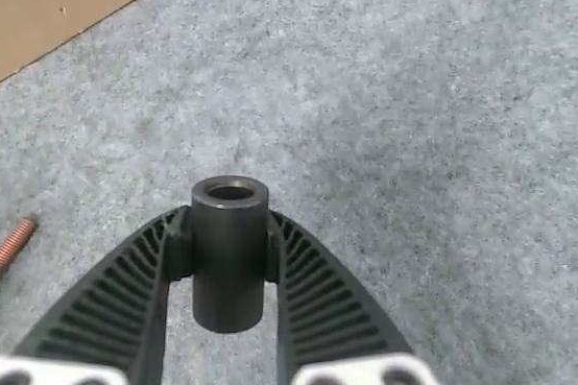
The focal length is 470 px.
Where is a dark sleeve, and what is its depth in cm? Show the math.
Position in the image: (229, 254)
Edges: (229, 175), (229, 332)
Apparent span = 332 - 175 = 157 px
Real span: about 4.2 cm
Depth = focal length * real span / apparent span = 470 * 4.2 / 157 = 12.6 cm
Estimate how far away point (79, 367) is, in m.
0.075
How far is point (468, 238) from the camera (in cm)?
21.9
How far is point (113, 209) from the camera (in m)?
0.263
